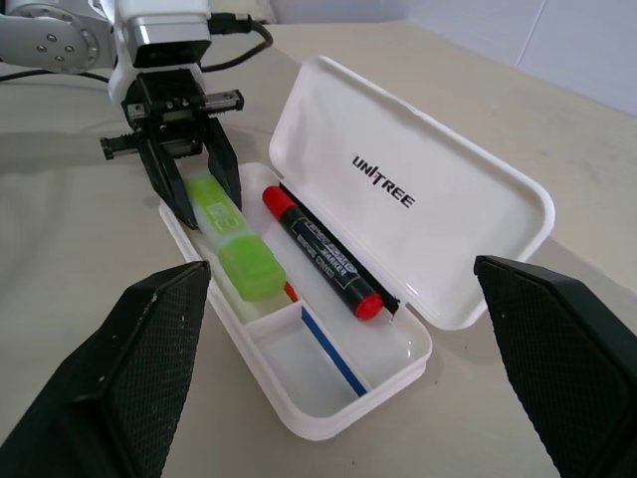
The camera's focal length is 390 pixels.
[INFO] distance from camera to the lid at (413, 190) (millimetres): 207
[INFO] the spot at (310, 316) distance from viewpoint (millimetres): 205
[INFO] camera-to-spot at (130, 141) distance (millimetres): 250
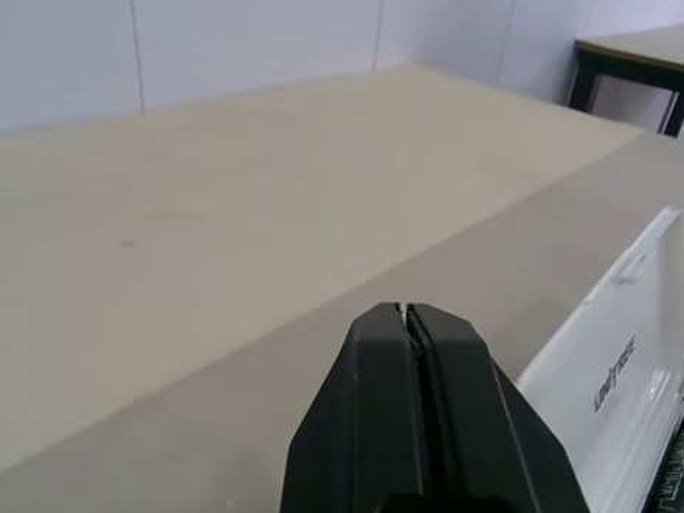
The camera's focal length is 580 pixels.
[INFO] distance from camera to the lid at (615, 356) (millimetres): 199
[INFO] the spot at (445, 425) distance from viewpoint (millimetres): 64
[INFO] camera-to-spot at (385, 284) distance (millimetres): 343
